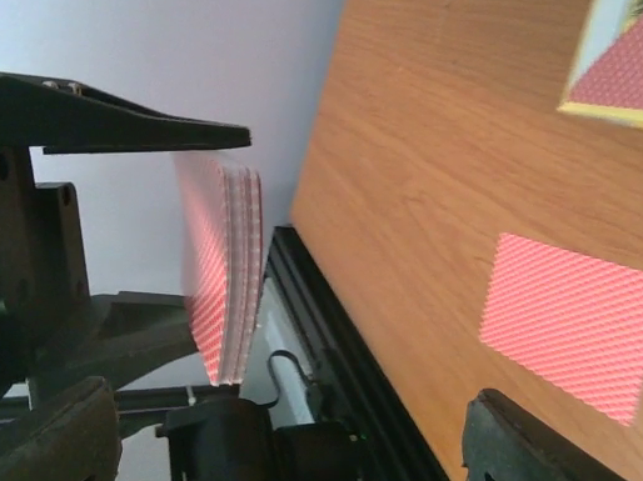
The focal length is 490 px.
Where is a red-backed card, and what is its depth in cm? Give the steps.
Pixel: (573, 316)
Opposite edges: (552, 381), (587, 256)
Span in pixels = sqrt((587 - 552)**2 + (381 - 256)**2) = 130 px
Actual span ~ 6.1 cm
Depth = focal length * actual span / span in pixels = 490 * 6.1 / 130 = 23.0 cm
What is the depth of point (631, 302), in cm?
19.7
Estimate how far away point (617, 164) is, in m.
0.206
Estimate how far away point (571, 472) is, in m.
0.064
